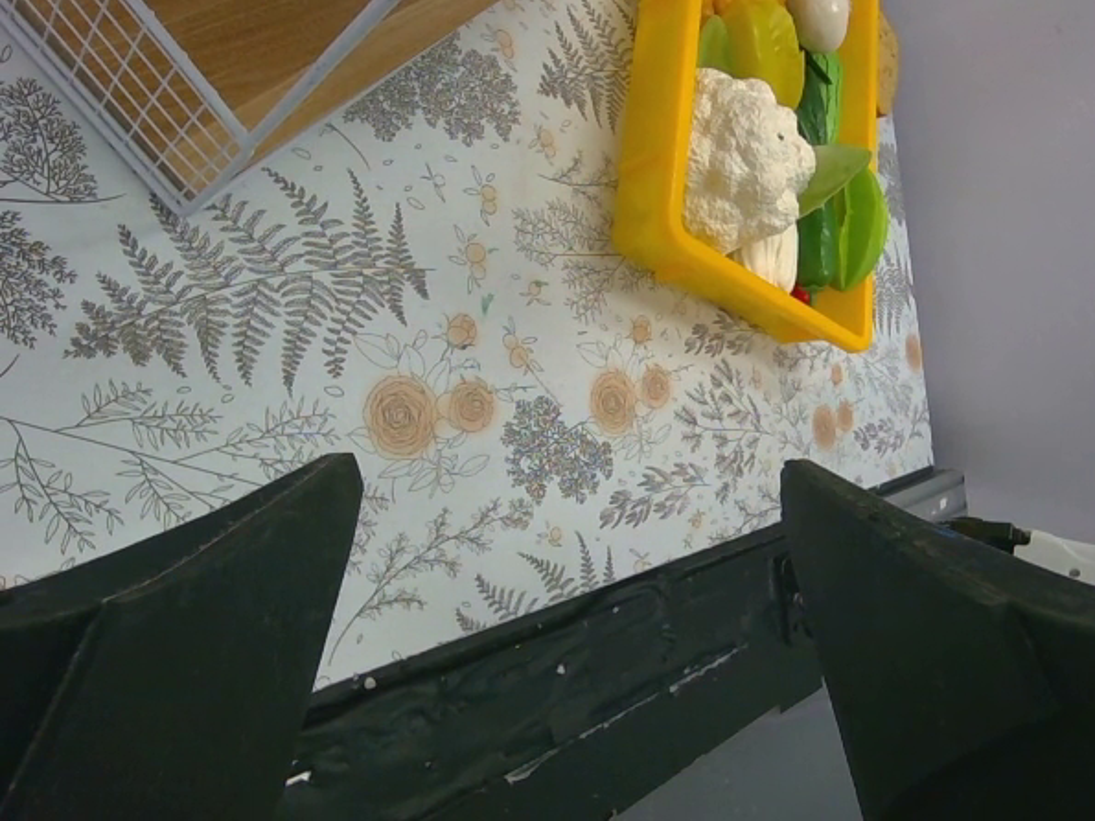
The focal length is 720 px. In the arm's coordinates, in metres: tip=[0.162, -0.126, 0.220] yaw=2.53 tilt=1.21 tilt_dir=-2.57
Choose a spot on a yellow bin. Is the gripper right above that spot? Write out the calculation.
Yellow bin: at (652, 236)
Going straight down, the gripper lands at: (224, 490)
Gap right in the picture ≈ 0.206 m
Gap up in the picture ≈ 0.150 m
Picture right, in the arm's axes = (cos(yaw), sin(yaw)) = (cos(2.53), sin(2.53)) = (-0.819, 0.574)
Picture up, in the arm's axes = (-sin(yaw), cos(yaw)) = (-0.574, -0.819)
Move = gap right × picture right + gap up × picture up = 0.206 × (-0.819, 0.574) + 0.150 × (-0.574, -0.819) = (-0.255, -0.005) m
Goal = tip + move = (0.162, -0.126) + (-0.255, -0.005) = (-0.093, -0.131) m
Distance to move = √((-0.255)² + (-0.005)²) = 0.255 m
Lined up (within 0.02 m)? 0.255 ≥ 0.02, so no
